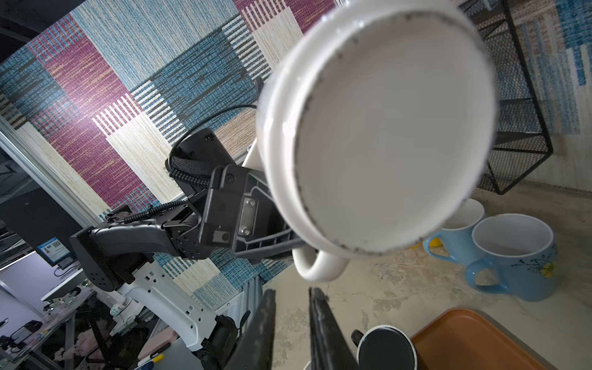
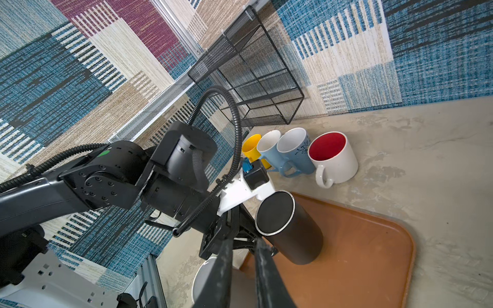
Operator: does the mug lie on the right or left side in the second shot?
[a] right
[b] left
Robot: a
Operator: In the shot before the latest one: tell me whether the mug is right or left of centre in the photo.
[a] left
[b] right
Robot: b
